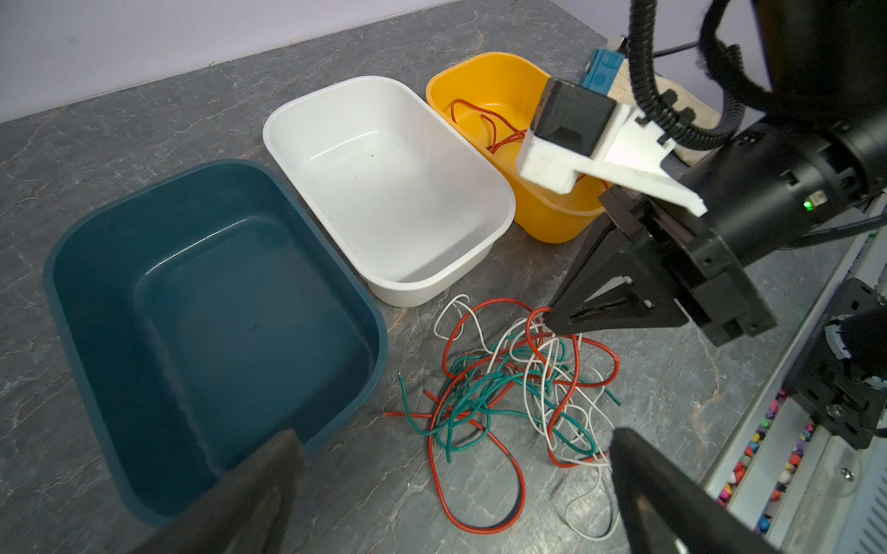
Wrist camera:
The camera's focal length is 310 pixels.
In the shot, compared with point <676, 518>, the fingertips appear higher.
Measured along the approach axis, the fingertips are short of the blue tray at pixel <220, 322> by 16.7 centimeters.
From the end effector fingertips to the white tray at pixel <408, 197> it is 30.2 centimeters.
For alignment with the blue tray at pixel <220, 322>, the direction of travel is left.
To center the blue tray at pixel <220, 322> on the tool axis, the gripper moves 19.8 centimeters left and 7.0 centimeters down.
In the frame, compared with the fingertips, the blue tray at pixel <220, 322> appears higher.
